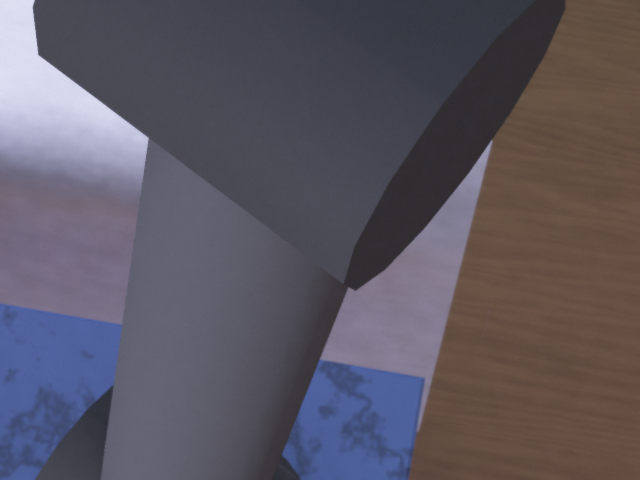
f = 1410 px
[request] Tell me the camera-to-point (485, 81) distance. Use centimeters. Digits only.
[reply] 34.1
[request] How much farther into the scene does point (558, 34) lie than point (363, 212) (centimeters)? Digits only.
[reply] 121.8
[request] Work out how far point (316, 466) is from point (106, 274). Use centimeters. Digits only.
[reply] 29.4
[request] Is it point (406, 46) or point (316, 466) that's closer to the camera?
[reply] point (406, 46)
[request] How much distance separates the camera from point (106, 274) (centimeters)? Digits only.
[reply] 103.3
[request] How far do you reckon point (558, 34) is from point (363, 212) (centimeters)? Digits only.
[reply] 126.2
